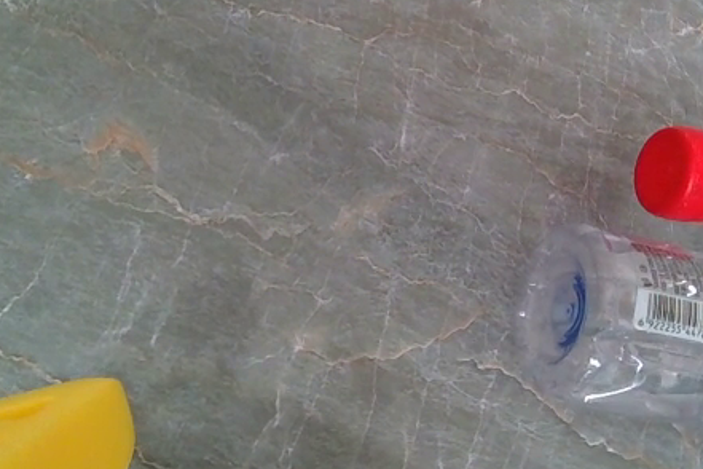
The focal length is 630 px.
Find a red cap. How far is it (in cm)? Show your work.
Location: (686, 168)
Endpoints: (687, 126), (687, 220)
Size in the image = 220 - 126 = 94 px
Physical size ≈ 3.1 cm
Depth = focal length × physical size / size in the image = 630 × 3.1 / 94 = 20.8 cm
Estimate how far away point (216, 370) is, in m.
0.18
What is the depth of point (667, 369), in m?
0.18
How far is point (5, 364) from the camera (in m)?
0.17
